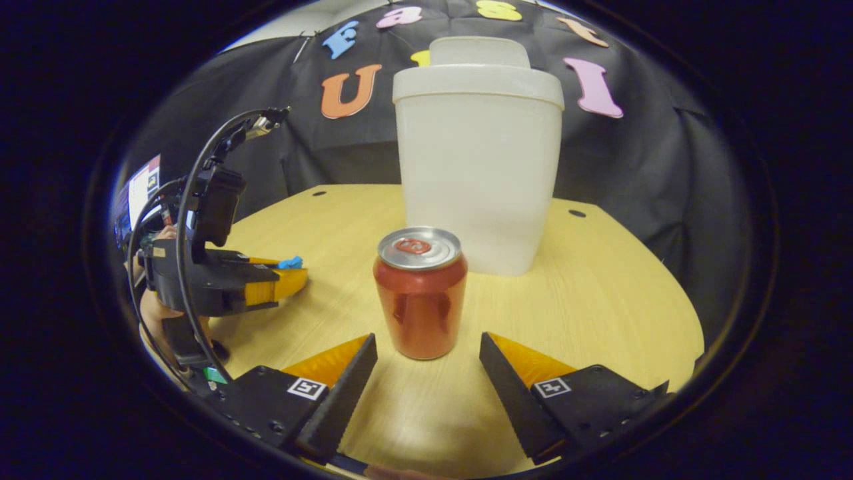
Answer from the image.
### narrower than 0.03 m, the pop can? True or false?
False.

### How far away from the viewer does the pop can sit (m)?
0.122 m.

